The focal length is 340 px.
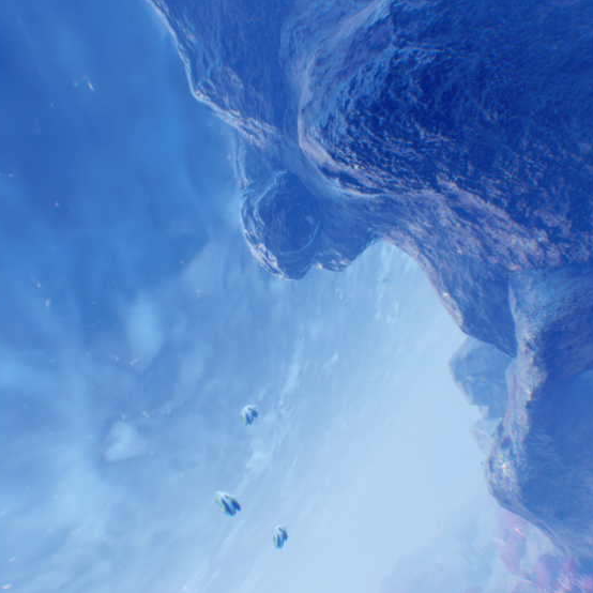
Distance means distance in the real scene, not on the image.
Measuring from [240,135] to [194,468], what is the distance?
16.0 metres

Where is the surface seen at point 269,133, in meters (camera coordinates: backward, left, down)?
(-8.37, 0.69, -3.99)

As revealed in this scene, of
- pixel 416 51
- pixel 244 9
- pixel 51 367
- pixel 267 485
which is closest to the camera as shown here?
pixel 416 51

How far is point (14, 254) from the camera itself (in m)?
7.64

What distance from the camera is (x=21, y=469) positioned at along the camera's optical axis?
399 inches

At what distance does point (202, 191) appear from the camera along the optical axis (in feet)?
35.2

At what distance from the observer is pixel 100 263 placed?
924 centimetres

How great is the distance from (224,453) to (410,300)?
22.1 meters

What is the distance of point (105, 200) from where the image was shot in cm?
864

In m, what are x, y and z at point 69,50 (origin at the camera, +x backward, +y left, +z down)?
(-6.86, 4.70, -5.06)

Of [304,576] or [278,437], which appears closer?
[278,437]

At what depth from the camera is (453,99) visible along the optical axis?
16.8 ft

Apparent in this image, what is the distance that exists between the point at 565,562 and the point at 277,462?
20.3 meters

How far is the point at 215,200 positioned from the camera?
1125 cm

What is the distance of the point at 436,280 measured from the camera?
9.62 m

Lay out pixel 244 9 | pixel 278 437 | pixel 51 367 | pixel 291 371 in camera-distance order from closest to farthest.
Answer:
pixel 244 9
pixel 51 367
pixel 291 371
pixel 278 437

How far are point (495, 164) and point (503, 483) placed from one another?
7969mm

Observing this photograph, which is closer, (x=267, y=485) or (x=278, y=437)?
(x=278, y=437)

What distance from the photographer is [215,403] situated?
53.8ft

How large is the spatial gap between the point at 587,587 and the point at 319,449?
26525mm

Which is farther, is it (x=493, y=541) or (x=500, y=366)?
(x=493, y=541)

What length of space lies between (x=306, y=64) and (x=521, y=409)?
909 cm

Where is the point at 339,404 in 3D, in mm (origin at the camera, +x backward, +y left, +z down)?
(-31190, -3853, 9756)
